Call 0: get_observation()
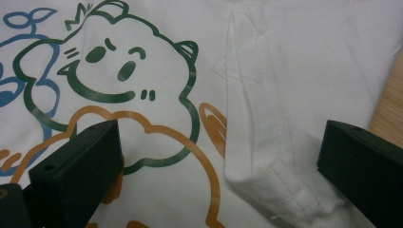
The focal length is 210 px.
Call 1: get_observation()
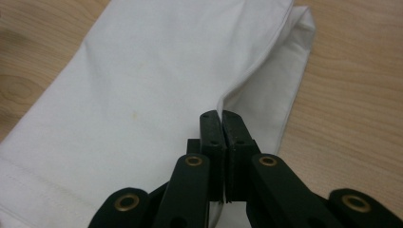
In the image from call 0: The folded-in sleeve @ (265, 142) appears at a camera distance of 10 cm.
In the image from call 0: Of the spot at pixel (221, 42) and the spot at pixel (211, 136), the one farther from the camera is the spot at pixel (221, 42).
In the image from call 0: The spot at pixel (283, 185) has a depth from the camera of 9 cm.
